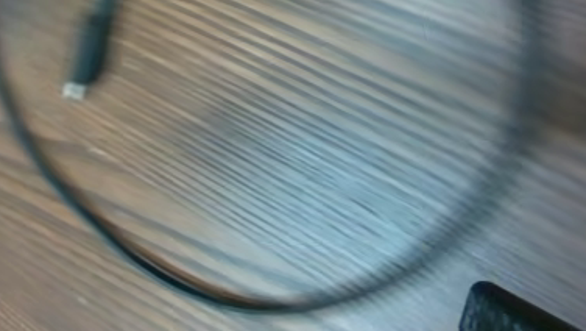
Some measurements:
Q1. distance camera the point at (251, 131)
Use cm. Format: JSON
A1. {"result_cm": 15.5}

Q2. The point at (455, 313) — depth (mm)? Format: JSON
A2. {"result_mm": 154}

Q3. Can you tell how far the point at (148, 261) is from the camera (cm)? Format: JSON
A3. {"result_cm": 19.8}

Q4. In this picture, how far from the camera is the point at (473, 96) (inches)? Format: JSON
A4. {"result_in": 5.0}

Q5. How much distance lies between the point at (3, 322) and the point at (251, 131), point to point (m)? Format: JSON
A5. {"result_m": 0.211}

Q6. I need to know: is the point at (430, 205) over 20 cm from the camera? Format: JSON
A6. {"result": false}

